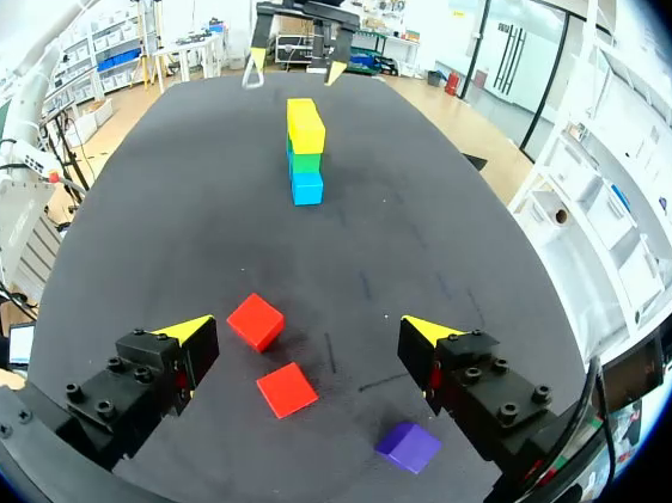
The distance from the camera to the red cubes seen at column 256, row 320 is 168mm.
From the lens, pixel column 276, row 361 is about 181mm away.
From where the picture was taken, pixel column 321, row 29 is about 1771mm away.
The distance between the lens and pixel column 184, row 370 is 69mm.
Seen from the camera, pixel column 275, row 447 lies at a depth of 139mm.
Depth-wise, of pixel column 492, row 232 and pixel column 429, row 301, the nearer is pixel column 429, row 301.
